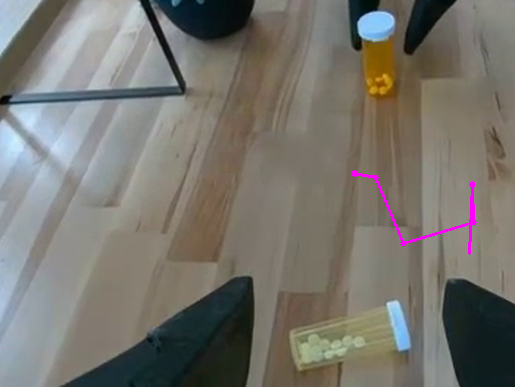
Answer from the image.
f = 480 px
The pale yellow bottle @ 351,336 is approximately 25 mm in width.
